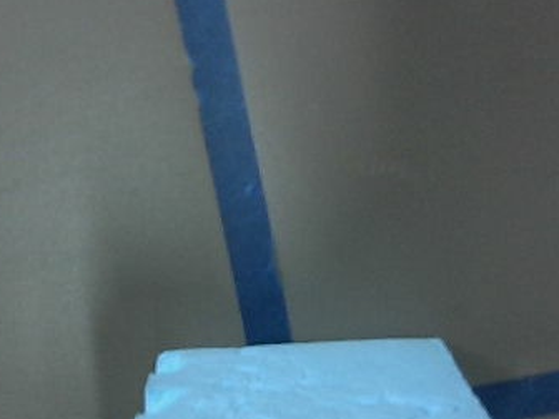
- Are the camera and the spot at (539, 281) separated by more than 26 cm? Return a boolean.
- False
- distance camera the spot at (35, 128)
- Somewhere near 15.8 cm.
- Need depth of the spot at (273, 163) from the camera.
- Close to 16.1 cm.
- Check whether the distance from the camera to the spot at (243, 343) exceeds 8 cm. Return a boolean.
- True
